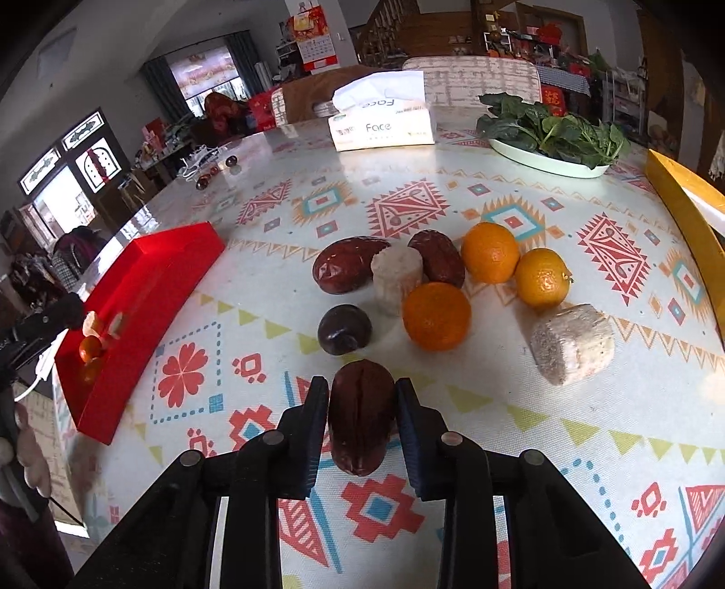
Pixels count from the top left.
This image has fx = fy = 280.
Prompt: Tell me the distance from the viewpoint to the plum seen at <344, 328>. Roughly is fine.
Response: approx. 14 cm

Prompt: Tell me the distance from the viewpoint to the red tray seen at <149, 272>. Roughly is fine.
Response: approx. 30 cm

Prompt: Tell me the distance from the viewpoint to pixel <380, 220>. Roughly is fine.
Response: approx. 22 cm

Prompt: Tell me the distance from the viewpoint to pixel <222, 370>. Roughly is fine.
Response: approx. 17 cm

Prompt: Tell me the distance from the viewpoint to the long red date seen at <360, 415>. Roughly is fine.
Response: approx. 10 cm

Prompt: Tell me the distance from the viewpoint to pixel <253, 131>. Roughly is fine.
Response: approx. 294 cm

